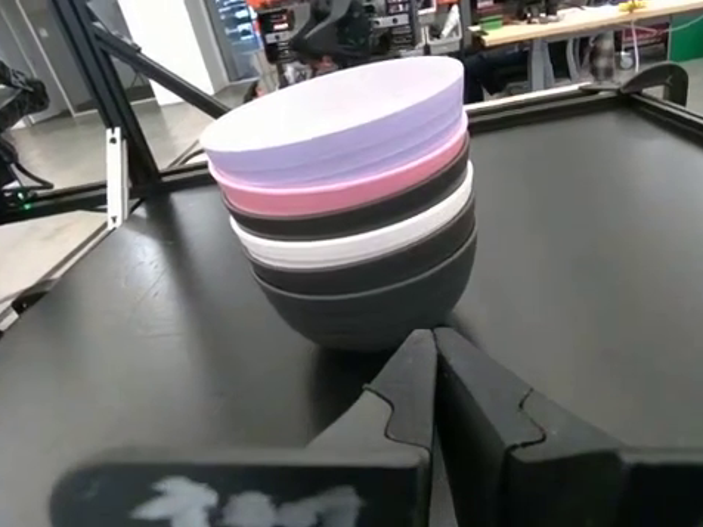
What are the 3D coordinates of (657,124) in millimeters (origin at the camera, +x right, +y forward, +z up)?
(401, 597, 182)

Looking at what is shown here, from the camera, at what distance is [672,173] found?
0.469 meters

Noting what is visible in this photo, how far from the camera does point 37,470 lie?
12.03 inches

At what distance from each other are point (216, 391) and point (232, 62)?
5.380 m

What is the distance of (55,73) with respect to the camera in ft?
16.081

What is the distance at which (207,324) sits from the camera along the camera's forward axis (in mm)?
413

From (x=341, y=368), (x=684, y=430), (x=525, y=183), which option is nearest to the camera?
(x=684, y=430)

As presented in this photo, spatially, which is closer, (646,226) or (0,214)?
(646,226)

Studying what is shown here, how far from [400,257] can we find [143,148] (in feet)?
2.069

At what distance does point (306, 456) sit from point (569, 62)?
3.101 metres

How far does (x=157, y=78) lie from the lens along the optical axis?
2.322 feet

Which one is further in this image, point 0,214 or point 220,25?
point 220,25

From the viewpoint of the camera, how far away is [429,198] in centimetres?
24.5

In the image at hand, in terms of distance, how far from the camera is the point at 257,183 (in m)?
0.241

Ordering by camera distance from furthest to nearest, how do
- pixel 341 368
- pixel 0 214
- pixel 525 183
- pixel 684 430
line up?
pixel 0 214 > pixel 525 183 > pixel 341 368 > pixel 684 430

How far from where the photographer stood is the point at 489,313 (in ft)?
1.126

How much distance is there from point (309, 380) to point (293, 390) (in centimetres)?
1.3

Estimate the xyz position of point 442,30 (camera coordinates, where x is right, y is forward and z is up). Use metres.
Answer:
(0.398, 2.064, 1.018)

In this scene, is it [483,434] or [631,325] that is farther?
[631,325]

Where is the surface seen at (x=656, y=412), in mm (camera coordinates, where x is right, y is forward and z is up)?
(161, 240, -79)

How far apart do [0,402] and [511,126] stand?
2.243ft

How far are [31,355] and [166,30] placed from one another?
5.240 m

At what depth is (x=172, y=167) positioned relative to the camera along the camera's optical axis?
32.35 inches
